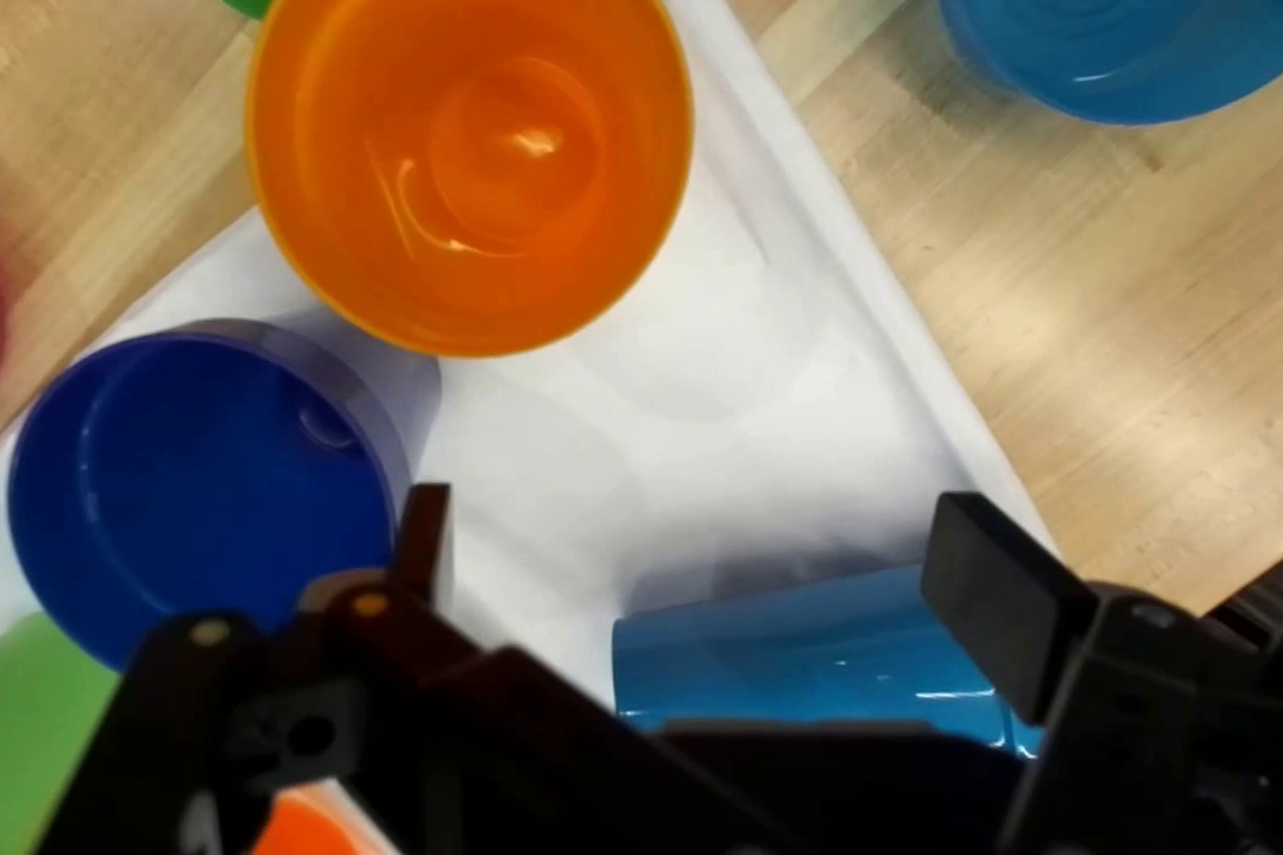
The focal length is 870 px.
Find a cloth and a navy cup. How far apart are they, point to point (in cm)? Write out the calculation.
Cloth: at (702, 450), depth ≈ 34.4 cm
Navy cup: at (193, 486), depth ≈ 24.9 cm
Gap across the image ≈ 16.4 cm
Depth gap = 34.4 − 24.9 = 9.5 cm
Distance = √(gap across the image² + depth gap²) = √(16.4² + 9.5²) = 19.0 cm
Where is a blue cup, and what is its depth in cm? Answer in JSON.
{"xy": [797, 647], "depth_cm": 30.0}
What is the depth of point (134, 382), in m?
0.222
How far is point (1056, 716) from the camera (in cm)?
8.8
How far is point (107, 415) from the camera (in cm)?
22.0
